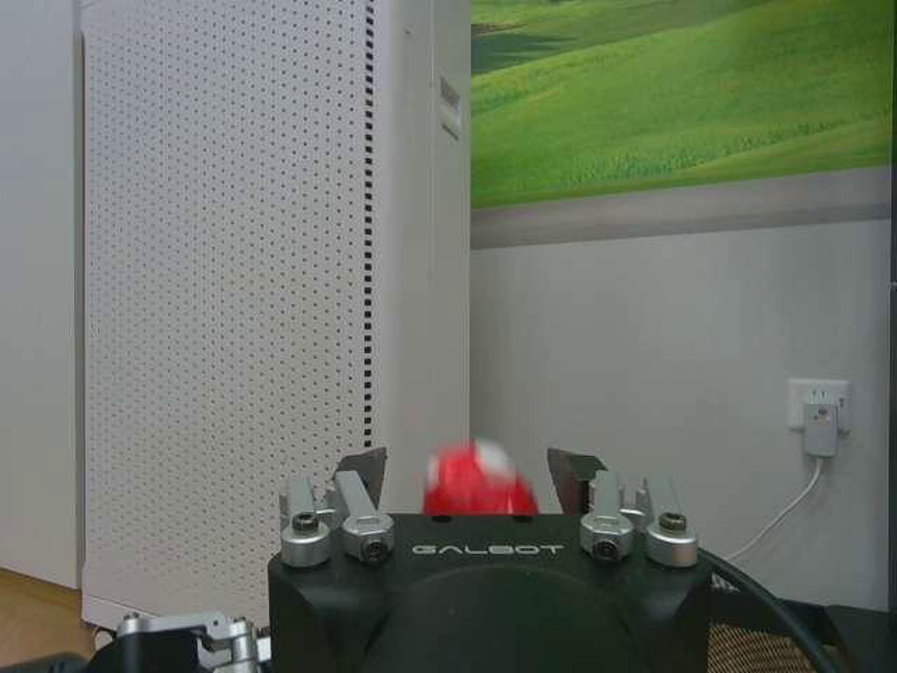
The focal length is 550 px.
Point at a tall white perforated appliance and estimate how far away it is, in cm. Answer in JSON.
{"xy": [278, 143], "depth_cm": 68.0}
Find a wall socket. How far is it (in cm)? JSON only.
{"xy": [805, 391], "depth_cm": 89.2}
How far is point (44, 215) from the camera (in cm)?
91.4
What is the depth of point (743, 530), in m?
0.936
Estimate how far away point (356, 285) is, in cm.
63.9
